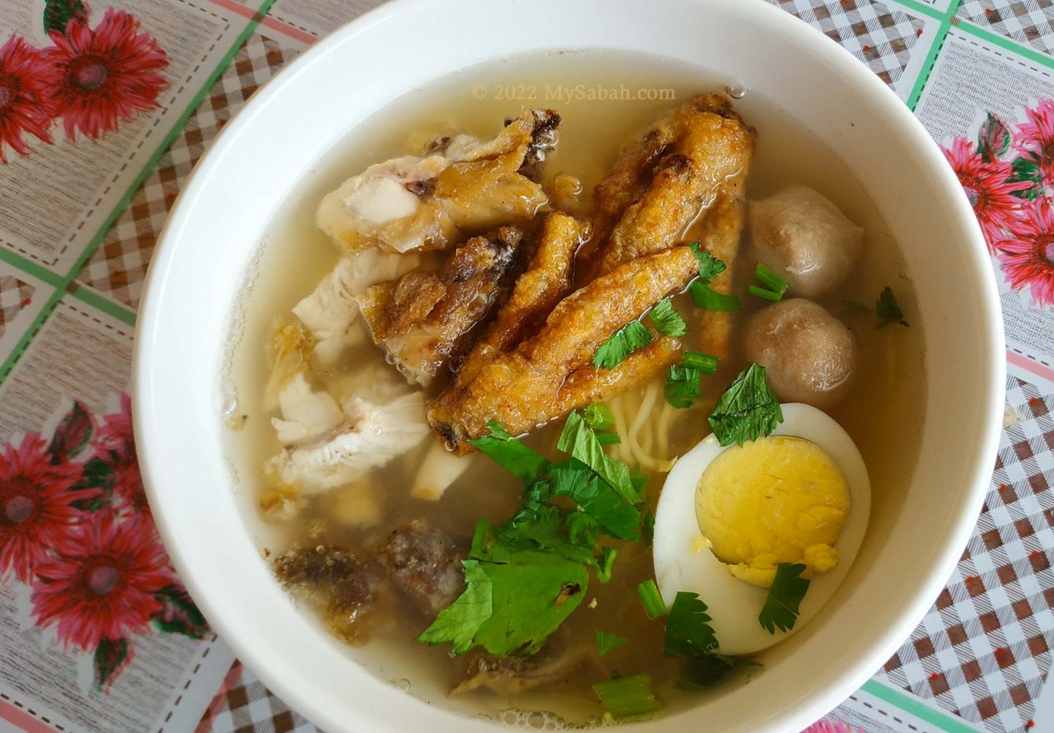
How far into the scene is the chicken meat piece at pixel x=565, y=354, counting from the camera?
The depth is 20.5 cm.
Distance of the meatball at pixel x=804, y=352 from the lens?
Its depth is about 20.5 cm.
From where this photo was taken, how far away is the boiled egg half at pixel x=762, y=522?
Roughly 20.2 cm from the viewpoint.
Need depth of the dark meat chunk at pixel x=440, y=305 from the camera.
The depth is 21.1 cm.
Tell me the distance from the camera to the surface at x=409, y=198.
It's roughly 22.2 cm from the lens.
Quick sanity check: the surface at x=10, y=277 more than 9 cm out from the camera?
yes
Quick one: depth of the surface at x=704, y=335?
Looks like 21.8 cm.
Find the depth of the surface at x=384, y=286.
About 22.1 cm from the camera.
